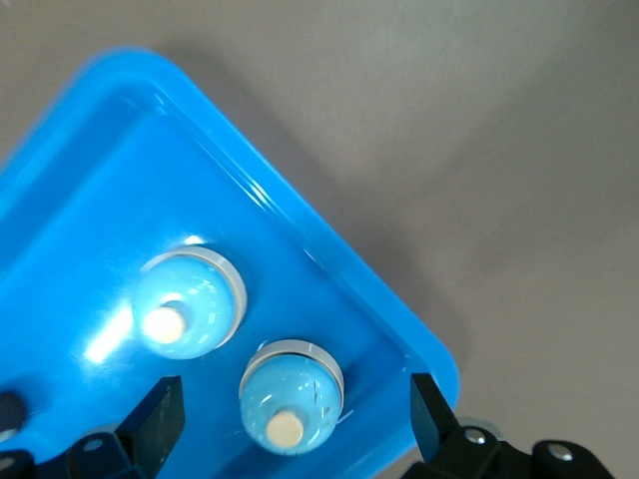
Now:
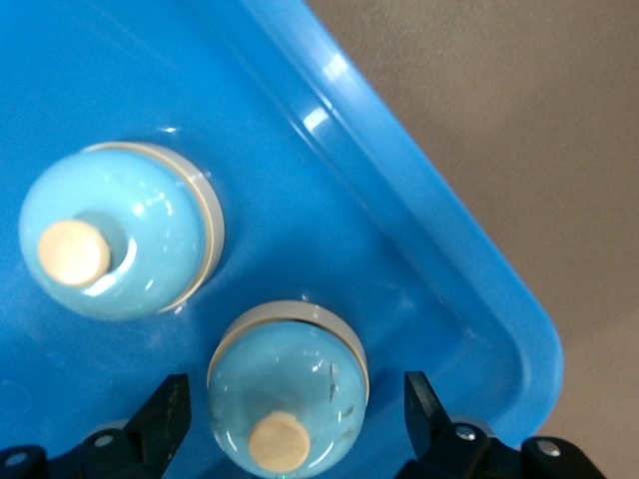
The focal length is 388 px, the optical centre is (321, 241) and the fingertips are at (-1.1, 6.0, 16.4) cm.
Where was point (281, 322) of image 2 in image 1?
[286, 355]
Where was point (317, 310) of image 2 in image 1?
[310, 346]
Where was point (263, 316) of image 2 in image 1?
[275, 351]
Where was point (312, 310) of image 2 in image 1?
[307, 346]
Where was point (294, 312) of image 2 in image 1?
[294, 348]
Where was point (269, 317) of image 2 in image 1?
[278, 352]
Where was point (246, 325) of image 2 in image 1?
[264, 357]
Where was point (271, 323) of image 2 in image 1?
[279, 356]
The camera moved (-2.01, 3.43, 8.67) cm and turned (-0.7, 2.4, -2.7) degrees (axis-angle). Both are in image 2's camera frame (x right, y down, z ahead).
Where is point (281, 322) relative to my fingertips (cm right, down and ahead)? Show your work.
Match in image 1: (286, 355)
Lens distortion: small
Without the rotation = (286, 355) rotated by (0.7, -2.4, 2.7) degrees = (264, 348)
Disparity in y = 348 - 322 = 26 px
Pixels from centre = 348 - 241 = 107 px
Depth = (focal length × move down - pixels from centre × move ahead) / disparity = (388 × 3.43 - 107 × 8.67) / 26 = (1330.84 - 927.69) / 26 = 403.15 / 26 = 15.5 cm
Right of the camera = (x - centre x) × depth / focal length = (281 - 321) × 15.5 / 388 = -1.6 cm
Down from the camera = (y - centre y) × depth / focal length = (322 - 241) × 15.5 / 388 = 3.2 cm
From the fingertips = (right, down, depth) - fingertips = (-1.6, 3.2, 15.5) - (-1.1, 6.0, 16.4) = (-0.5, -2.8, -0.9) cm
Between the fingers? no
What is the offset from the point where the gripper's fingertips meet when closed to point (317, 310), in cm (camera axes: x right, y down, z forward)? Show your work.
Match in image 1: (310, 346)
Lens distortion: small
Without the rotation = (310, 346) rotated by (0.7, -2.4, 2.7) degrees = (289, 340)
Disparity in y = 340 - 310 = 30 px
Pixels from centre = 340 - 241 = 99 px
Depth = (focal length × move down - pixels from centre × move ahead) / disparity = (388 × 3.43 - 99 × 8.67) / 30 = (1330.84 - 858.33) / 30 = 472.51 / 30 = 15.8 cm
Right of the camera = (x - centre x) × depth / focal length = (317 - 321) × 15.8 / 388 = -0.2 cm
Down from the camera = (y - centre y) × depth / focal length = (310 - 241) × 15.8 / 388 = 2.8 cm
From the fingertips = (right, down, depth) - fingertips = (-0.2, 2.8, 15.8) - (-1.1, 6.0, 16.4) = (0.9, -3.2, -0.6) cm
Between the fingers? no
